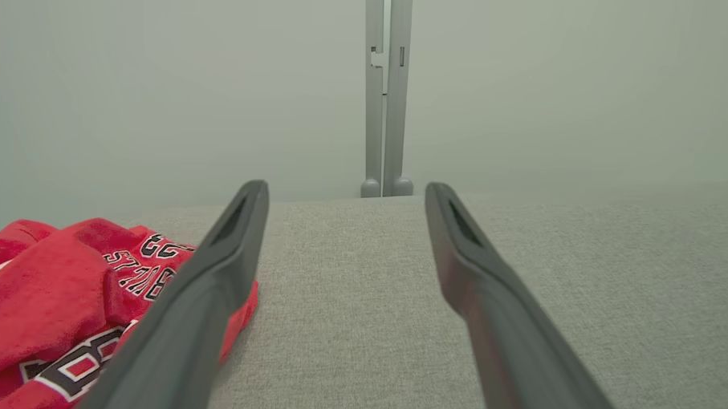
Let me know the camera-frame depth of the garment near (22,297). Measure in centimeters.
Approx. 19.6 centimeters
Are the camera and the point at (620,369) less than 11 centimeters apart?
No
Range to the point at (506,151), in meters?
Approx. 0.829 meters
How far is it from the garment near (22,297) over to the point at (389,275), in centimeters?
Approx. 24.9 centimeters
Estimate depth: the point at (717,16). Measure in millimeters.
Approx. 752 millimeters
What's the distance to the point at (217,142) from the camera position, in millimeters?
Approx. 724 millimeters
